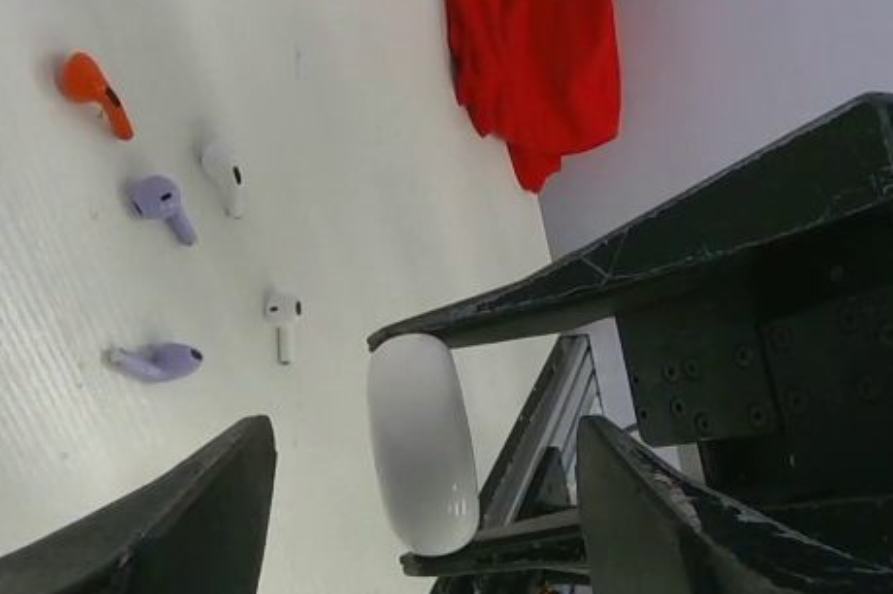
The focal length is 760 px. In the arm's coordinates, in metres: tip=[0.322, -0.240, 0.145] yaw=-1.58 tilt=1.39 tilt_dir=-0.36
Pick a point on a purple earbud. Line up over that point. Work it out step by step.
Purple earbud: pixel (169, 362)
Spot straight below the gripper: (406, 425)
Offset right in the image ≈ 0.058 m (measured parallel to the ground, though from here the point appears left of the landing spot)
Offset up in the image ≈ 0.042 m
Image right, in the arm's axes = (cos(yaw), sin(yaw)) = (cos(-1.58), sin(-1.58)) = (-0.009, -1.000)
Image up, in the arm's axes = (-sin(yaw), cos(yaw)) = (1.000, -0.009)
Move = offset right × image right + offset up × image up = 0.058 × (-0.009, -1.000) + 0.042 × (1.000, -0.009) = (0.041, -0.058) m
Target = tip + move = (0.322, -0.240) + (0.041, -0.058) = (0.363, -0.298) m
Length of the move = √(0.041² + (-0.058)²) = 0.071 m
Lined up already (within 0.02 m)? 0.071 ≥ 0.02, so no
